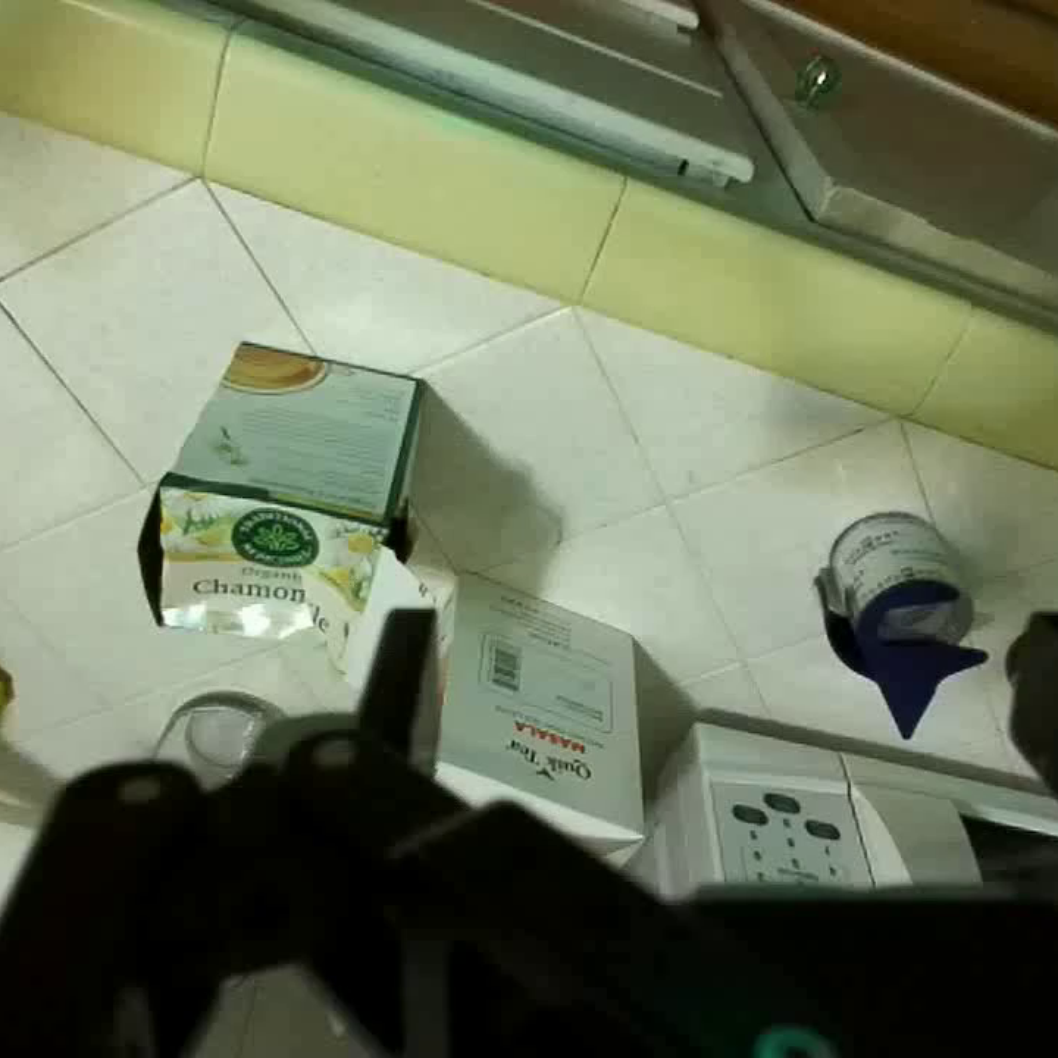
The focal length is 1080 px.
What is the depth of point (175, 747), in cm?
57.8
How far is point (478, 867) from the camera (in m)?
0.090
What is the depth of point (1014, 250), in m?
0.467
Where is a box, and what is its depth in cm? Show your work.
Pixel: (274, 512)
Endpoints: (166, 474), (397, 526)
Size in the image = sqrt((397 - 166)^2 + (526 - 474)^2) = 237 px
Physical size: about 8.1 cm
Distance from the camera = focal length * physical size / size in the image = 1080 * 8.1 / 237 = 36.9 cm
